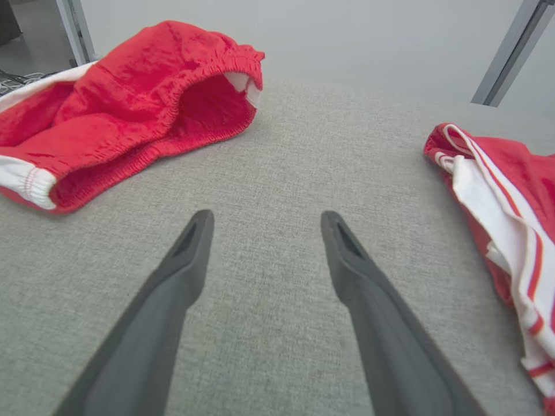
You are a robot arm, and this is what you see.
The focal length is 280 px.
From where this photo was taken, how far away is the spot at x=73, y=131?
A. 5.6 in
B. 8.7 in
B
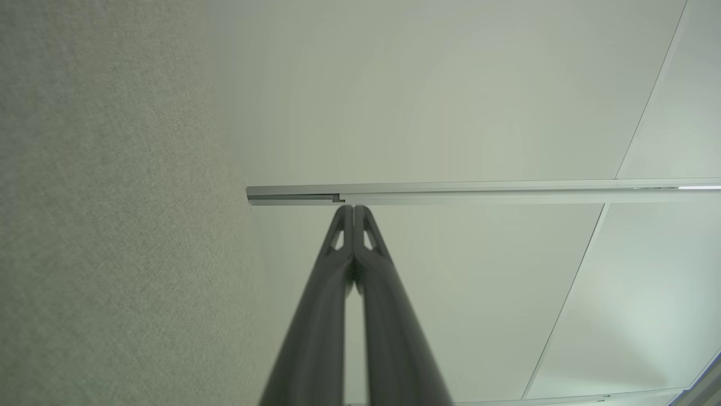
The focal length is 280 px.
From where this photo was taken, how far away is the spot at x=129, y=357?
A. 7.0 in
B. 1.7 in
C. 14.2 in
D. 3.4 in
A
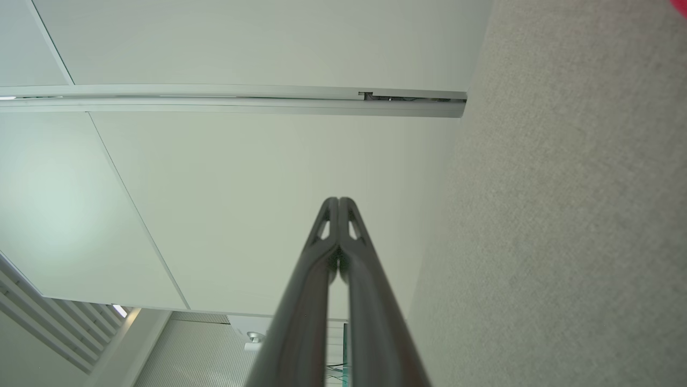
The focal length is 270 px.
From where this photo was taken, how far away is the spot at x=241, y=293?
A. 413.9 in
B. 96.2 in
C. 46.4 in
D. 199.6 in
C
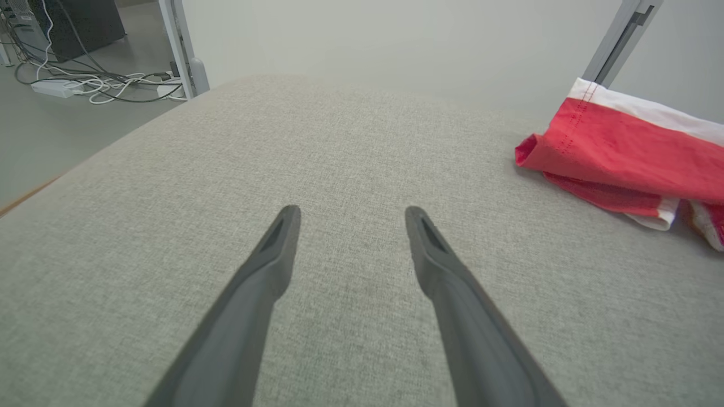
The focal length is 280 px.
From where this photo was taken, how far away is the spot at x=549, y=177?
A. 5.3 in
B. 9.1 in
B
